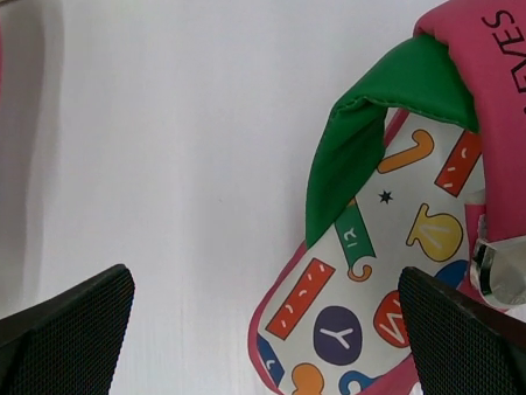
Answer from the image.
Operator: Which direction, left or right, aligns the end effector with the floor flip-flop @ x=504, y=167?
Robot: right
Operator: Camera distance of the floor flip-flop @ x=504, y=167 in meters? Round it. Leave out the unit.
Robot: 0.14
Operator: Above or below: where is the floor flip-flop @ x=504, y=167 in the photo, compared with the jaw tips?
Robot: above
